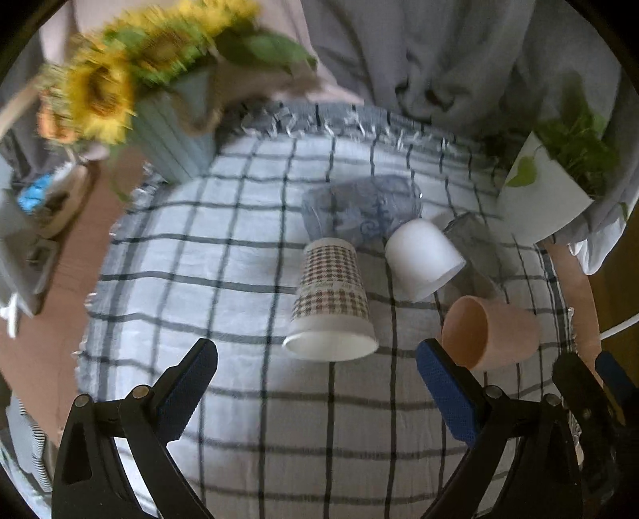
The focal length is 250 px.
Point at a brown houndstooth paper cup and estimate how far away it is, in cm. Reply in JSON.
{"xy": [331, 328], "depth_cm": 15.8}
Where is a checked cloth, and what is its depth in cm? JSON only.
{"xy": [282, 436], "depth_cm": 18.1}
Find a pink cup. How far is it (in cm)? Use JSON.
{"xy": [511, 341], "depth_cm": 16.4}
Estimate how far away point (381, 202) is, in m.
0.22
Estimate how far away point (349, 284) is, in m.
0.18
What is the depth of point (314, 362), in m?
0.21
